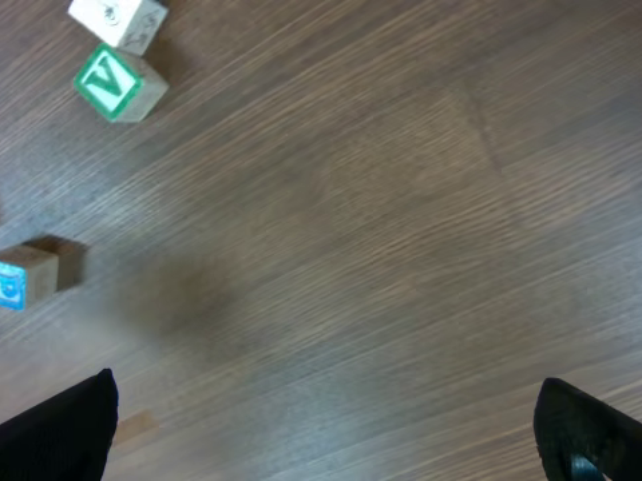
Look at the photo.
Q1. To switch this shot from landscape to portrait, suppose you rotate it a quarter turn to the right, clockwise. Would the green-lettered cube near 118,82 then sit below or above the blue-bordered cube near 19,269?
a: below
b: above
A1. a

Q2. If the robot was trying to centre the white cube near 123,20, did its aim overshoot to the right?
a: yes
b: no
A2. a

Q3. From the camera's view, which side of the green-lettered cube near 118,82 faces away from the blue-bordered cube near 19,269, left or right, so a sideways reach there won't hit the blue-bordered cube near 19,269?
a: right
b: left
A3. a

